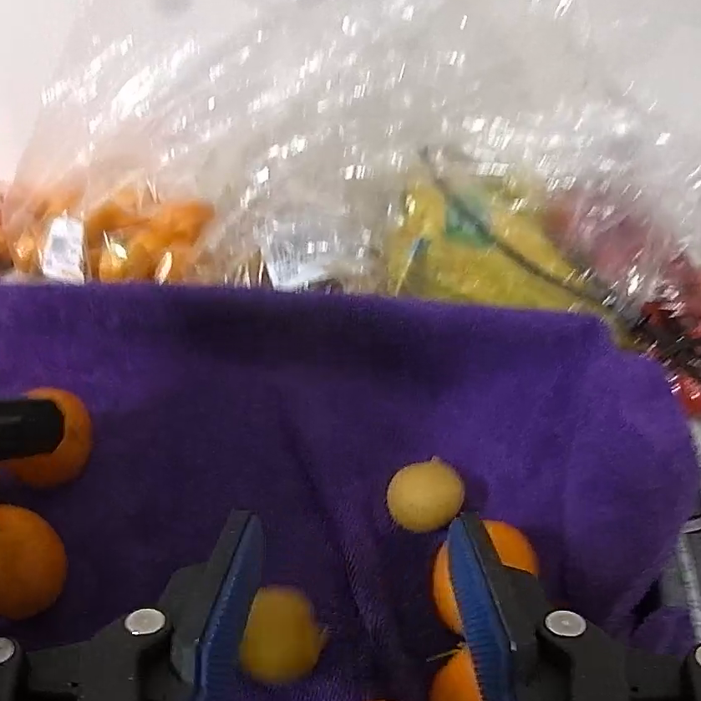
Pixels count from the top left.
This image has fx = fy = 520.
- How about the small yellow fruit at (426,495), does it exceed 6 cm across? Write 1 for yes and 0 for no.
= 0
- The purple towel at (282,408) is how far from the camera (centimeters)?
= 21.2
